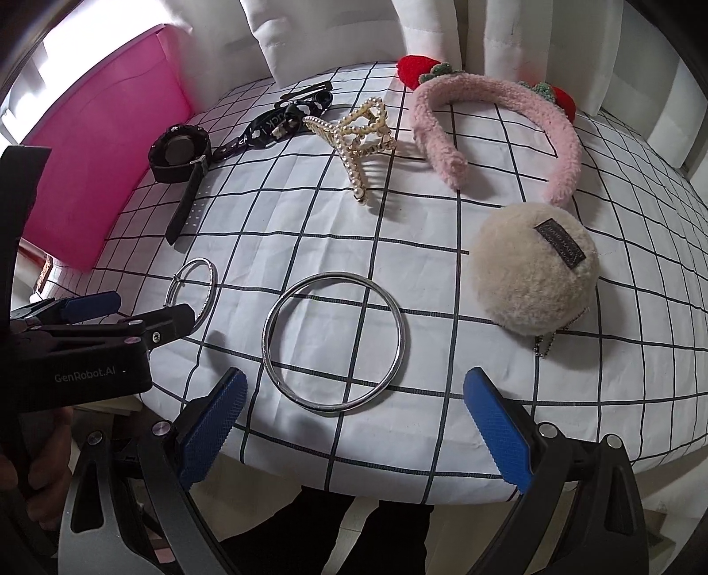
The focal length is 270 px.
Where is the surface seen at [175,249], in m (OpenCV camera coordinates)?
(-0.145, -0.042, 0.183)

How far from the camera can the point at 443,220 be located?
5.96 inches

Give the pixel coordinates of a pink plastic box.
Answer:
[110,168]

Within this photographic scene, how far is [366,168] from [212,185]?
13.9 cm

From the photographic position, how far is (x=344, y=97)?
22.5cm

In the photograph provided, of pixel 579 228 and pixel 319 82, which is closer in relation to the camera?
pixel 579 228

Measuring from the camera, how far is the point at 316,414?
0.403 ft

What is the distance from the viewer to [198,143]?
20.9 centimetres

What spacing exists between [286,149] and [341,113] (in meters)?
0.065

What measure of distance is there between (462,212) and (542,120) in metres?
0.153

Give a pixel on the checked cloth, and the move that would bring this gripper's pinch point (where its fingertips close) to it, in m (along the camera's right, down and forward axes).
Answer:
(442,398), offset (0.040, 0.008, -0.013)

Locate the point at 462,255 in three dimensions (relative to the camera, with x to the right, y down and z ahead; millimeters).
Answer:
(59, -26, 141)

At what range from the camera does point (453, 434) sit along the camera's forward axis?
0.109 meters

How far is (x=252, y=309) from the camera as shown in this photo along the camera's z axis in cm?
14.9

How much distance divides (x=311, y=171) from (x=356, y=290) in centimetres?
10.5

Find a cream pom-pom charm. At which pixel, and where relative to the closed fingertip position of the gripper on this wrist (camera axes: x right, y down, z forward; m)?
[533,278], offset (0.070, -0.046, -0.038)

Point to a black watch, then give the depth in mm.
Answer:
(178,152), 205 mm

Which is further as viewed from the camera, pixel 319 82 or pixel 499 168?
pixel 319 82

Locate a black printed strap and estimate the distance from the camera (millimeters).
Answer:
(275, 124), 206 millimeters

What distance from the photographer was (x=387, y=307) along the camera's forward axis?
0.137m

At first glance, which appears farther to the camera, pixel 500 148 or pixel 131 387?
pixel 500 148

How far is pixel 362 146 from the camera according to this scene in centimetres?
17.3

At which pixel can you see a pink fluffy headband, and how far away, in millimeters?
(495, 87), 170 millimeters
